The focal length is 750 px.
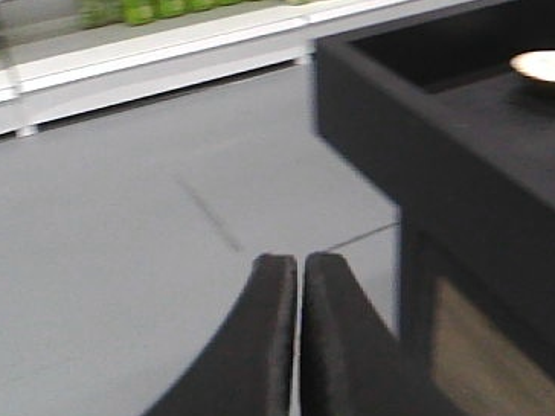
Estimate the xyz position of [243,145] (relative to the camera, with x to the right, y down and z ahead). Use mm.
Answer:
(-97, -174, 2104)

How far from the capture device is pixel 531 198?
18.03 inches

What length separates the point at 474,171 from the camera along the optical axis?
1.647ft

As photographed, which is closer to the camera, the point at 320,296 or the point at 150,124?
the point at 320,296

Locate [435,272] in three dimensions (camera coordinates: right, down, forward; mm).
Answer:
(154, 62, 747)

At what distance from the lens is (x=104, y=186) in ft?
6.499

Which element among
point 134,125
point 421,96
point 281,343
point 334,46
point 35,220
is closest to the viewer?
point 281,343

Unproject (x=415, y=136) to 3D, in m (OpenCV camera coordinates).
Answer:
(0.103, -0.053, 0.558)

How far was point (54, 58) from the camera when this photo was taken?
7.605 ft

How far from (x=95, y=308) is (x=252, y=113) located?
0.870 m

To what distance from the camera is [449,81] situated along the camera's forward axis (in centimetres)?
73.6

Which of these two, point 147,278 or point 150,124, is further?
point 150,124

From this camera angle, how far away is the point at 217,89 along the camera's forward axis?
2409 mm

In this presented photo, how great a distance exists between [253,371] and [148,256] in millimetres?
1663

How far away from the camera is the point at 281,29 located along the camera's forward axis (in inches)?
96.05

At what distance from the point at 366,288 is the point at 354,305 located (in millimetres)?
1489

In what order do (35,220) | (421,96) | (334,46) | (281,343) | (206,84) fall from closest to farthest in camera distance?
1. (281,343)
2. (421,96)
3. (334,46)
4. (35,220)
5. (206,84)

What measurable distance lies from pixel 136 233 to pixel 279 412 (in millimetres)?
1749

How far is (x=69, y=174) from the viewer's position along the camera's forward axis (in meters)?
2.045

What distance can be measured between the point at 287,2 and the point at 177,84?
1.662 ft

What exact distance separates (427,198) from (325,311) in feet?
1.594

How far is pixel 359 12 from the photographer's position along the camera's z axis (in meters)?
2.529

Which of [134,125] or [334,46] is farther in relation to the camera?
[134,125]
